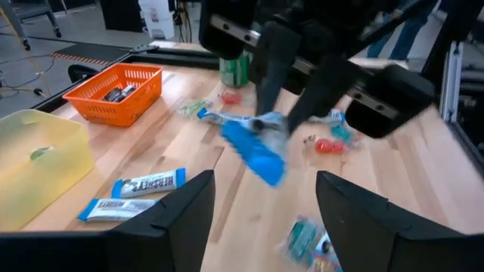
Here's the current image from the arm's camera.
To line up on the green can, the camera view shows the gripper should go up.
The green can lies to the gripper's left.
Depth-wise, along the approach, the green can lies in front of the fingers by 17.0 inches.
